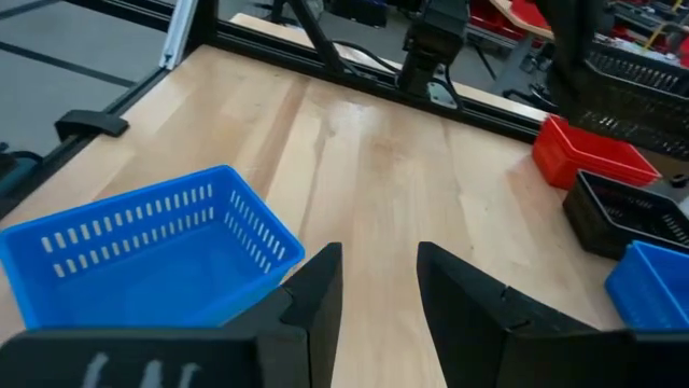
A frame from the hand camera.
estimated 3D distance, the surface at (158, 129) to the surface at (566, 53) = 415 mm
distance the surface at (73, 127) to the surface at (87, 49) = 2202 mm
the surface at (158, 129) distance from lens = 388 mm
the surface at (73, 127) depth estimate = 353 mm
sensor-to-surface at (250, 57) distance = 574 mm
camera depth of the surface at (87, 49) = 2004 mm
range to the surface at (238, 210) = 295 mm
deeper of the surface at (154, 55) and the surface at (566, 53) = the surface at (154, 55)
